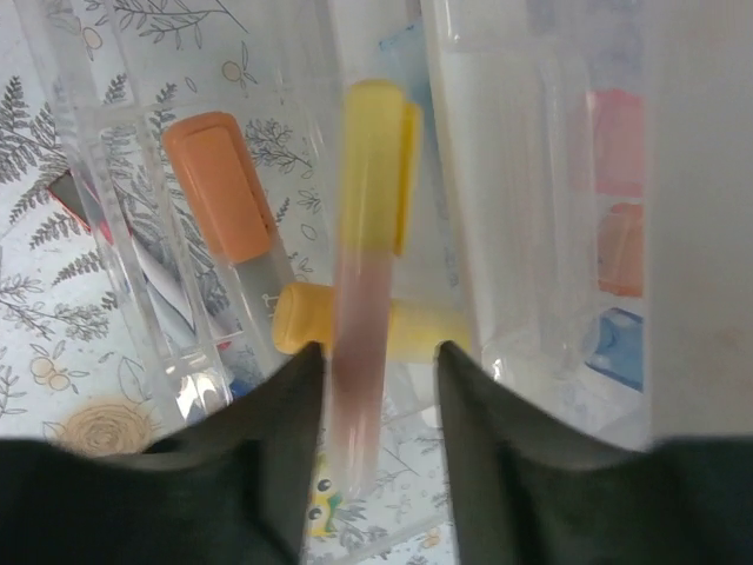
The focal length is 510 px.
Horizontally, the yellow highlighter near x=424, y=326 is offset from the gripper to the right.
Looking down the gripper's axis, the fingertips are behind the yellow highlighter near x=424, y=326 by 3.2 centimeters.
